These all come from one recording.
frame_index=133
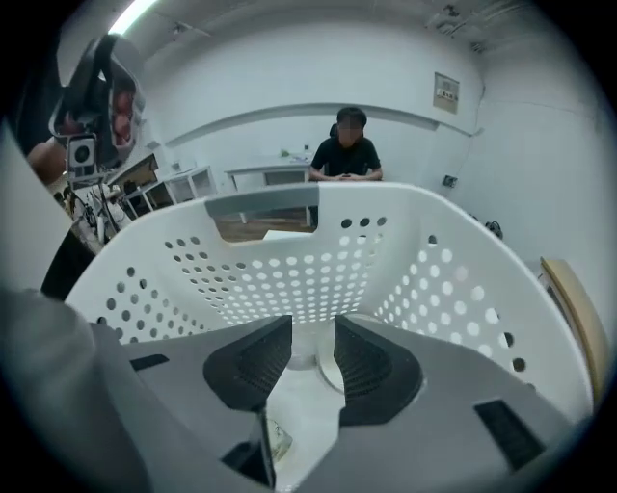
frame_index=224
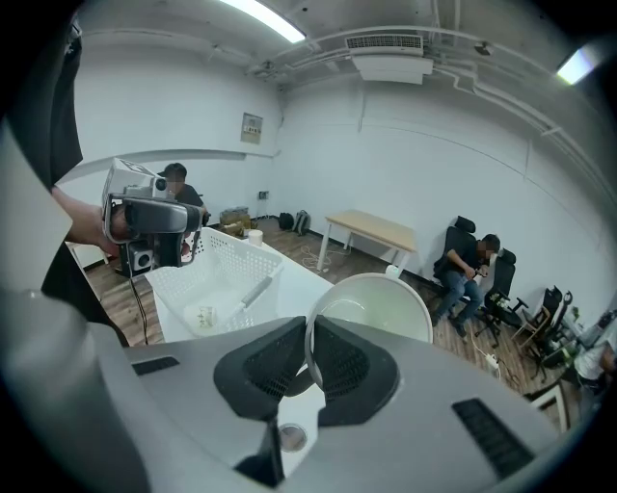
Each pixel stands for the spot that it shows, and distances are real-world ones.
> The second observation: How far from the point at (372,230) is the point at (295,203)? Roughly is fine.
200 cm
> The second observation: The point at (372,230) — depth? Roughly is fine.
Around 147 cm.
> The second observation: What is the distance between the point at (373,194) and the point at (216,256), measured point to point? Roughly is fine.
It's about 232 cm.
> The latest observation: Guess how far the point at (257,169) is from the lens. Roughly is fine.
283 cm from the camera.
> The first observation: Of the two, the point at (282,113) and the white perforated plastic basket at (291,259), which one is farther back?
Looks like the point at (282,113).
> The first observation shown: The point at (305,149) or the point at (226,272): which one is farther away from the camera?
The point at (305,149), it's more distant.
